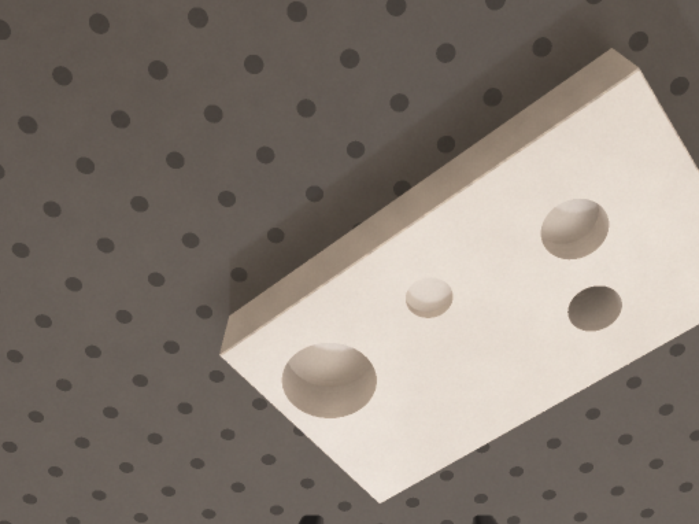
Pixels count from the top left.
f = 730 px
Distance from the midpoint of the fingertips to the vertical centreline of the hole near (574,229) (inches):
2.6
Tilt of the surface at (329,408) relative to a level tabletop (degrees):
90
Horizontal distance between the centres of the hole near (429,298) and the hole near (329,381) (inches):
1.8
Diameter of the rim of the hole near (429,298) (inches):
0.6
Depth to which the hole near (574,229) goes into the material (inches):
0.4
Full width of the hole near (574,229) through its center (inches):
0.8
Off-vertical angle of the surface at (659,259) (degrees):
90
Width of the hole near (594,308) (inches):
0.7
